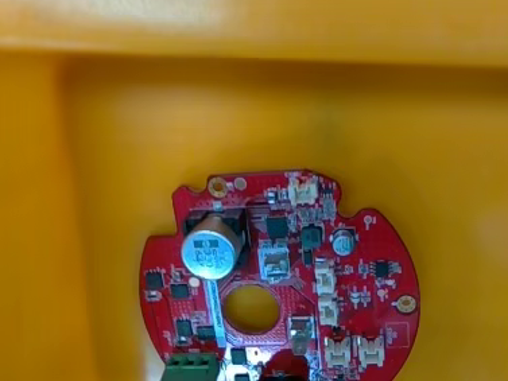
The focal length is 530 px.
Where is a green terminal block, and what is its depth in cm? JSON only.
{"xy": [192, 374], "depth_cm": 17.1}
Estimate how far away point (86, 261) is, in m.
0.171
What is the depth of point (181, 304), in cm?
17.3
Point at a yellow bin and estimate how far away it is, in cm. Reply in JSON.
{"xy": [472, 31], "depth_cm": 9.5}
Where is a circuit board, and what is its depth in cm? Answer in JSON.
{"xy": [353, 300], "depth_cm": 16.8}
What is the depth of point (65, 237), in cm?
15.8
